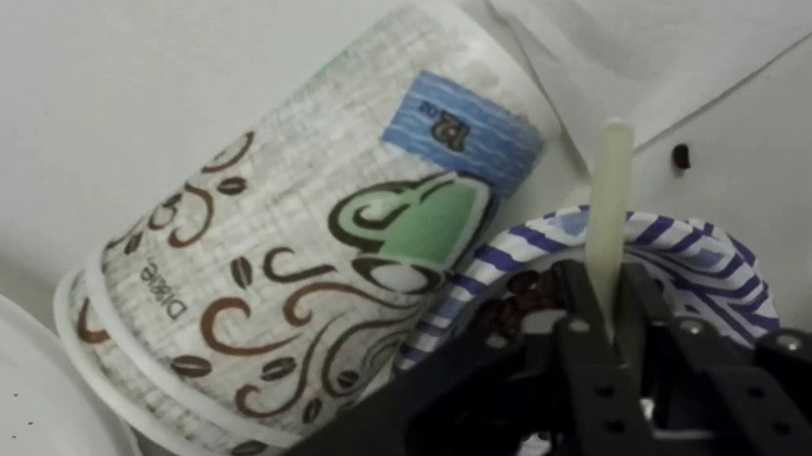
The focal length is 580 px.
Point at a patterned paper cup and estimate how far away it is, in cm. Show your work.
Location: (322, 251)
Edge pixels: (153, 383), (530, 80)
Apparent span = √((530 - 153)² + (383 - 80)²) = 484 px
Real span ≈ 11.5 cm
Depth = focal length × real span / apparent span = 580 × 11.5 / 484 = 13.8 cm
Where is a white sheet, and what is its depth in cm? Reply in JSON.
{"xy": [672, 28], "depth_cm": 20.9}
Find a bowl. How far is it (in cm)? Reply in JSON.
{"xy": [724, 278], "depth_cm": 20.6}
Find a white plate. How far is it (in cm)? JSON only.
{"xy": [51, 450], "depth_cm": 22.4}
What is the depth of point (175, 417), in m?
0.14
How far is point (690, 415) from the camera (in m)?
0.11
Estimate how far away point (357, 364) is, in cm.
15.5
